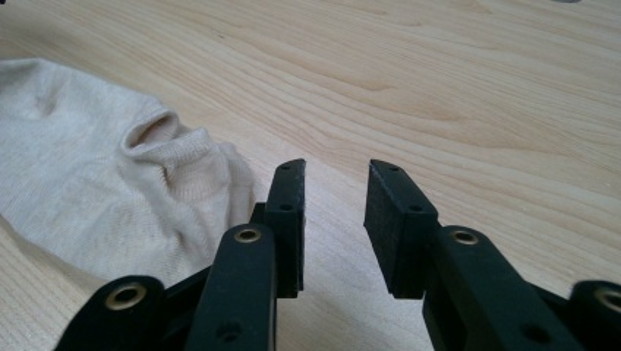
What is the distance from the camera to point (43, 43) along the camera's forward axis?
0.764ft

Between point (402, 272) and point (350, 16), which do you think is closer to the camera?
point (402, 272)

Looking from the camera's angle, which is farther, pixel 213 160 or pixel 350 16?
pixel 350 16

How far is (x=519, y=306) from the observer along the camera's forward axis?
0.05 metres

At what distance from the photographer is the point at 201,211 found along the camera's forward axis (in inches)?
5.28

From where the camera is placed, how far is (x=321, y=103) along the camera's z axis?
203 mm

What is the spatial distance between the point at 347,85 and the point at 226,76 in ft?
0.27

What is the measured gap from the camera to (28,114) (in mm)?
168

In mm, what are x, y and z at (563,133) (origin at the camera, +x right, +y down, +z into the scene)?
(156, -26, 193)

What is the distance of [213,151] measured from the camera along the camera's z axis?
5.49 inches

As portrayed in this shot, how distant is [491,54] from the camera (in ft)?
0.80

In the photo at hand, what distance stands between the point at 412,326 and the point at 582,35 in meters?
0.30

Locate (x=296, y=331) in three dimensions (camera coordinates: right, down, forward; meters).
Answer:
(-0.005, 0.061, 0.124)

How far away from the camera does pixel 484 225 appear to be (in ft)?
0.50

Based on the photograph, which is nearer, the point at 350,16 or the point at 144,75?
the point at 144,75

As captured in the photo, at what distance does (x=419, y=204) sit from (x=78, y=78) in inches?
7.46

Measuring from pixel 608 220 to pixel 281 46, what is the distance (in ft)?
0.74

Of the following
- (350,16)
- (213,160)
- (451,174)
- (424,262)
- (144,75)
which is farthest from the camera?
(350,16)

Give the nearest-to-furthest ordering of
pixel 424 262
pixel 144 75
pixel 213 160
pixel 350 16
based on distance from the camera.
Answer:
1. pixel 424 262
2. pixel 213 160
3. pixel 144 75
4. pixel 350 16

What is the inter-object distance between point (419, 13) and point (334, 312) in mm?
266

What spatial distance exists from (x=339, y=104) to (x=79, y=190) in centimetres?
14.6

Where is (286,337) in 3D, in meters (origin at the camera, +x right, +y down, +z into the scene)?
(-0.009, 0.062, 0.123)

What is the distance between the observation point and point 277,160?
174mm
